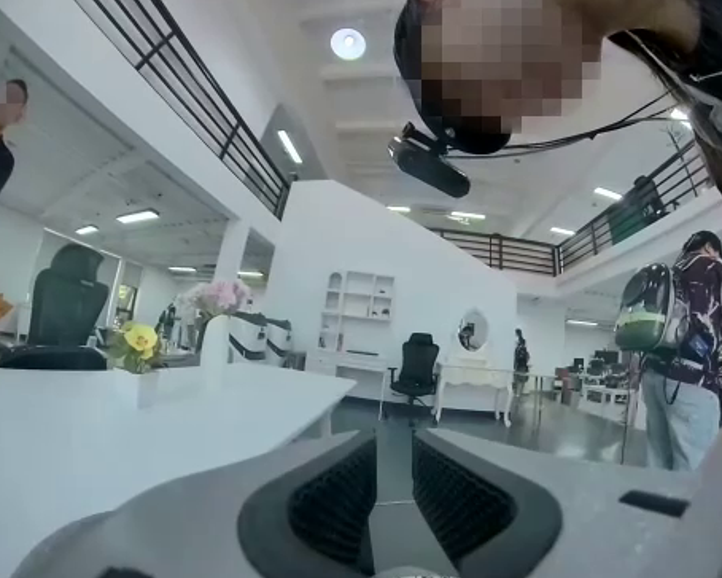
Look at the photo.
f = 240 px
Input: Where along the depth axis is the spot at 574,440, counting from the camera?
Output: 5.9 feet
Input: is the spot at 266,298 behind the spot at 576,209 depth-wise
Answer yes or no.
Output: No
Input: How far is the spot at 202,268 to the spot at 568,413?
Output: 29.0 feet
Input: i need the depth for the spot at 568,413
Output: 9.9 feet
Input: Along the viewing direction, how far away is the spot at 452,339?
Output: 10.2 feet
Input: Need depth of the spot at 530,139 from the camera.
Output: 14.8 feet
